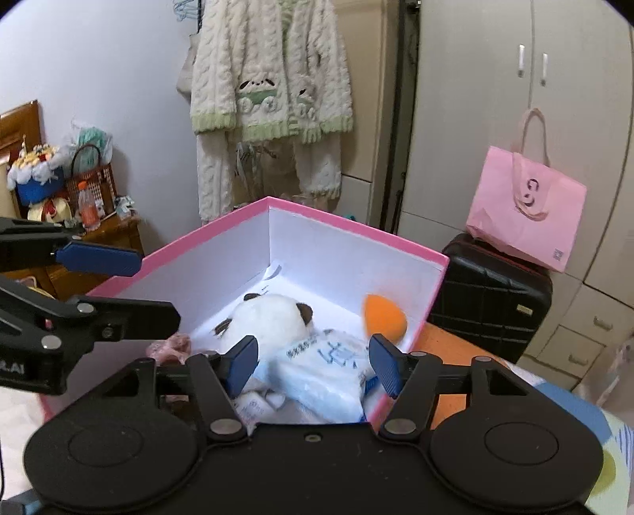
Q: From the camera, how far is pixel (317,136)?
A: 95.1 centimeters.
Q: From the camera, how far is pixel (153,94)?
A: 99.8 centimeters.
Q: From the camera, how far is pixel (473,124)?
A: 69.1 centimeters.
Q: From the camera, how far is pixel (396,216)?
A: 105.5 centimeters.
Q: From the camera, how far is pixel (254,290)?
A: 35.8 centimeters.
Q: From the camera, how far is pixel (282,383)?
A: 18.6 centimeters.
